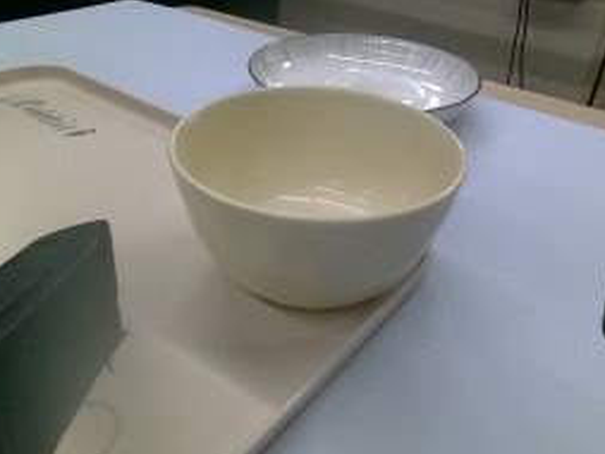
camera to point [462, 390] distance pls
0.197 m.

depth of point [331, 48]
0.468 m.

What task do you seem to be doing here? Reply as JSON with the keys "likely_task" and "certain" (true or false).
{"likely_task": "moving tableware onto or off a tray", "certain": false}

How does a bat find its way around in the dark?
Many bats use echolocation, making high-pitched calls and listening for the echoes.

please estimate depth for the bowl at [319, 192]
0.292 m.

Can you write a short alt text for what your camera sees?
A cream bowl on the edge of a beige tray, with a shallow dish with a dark rim behind it on a pale tabletop.

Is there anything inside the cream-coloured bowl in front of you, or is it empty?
The cream-coloured bowl is empty.

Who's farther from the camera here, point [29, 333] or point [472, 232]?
Point [472, 232].

